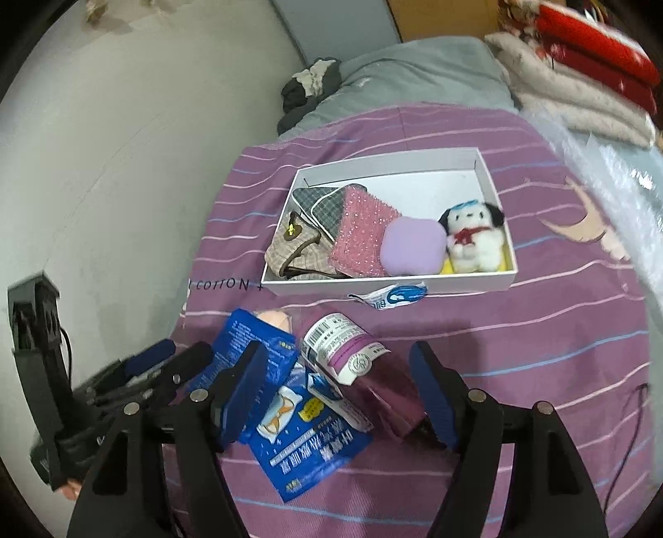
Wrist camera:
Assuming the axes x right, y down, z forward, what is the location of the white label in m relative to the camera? 0.014, 0.070, 0.179
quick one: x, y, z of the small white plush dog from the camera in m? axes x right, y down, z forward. 0.117, -0.031, 0.197
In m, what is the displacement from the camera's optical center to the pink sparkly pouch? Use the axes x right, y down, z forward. 0.023, -0.041, 0.245
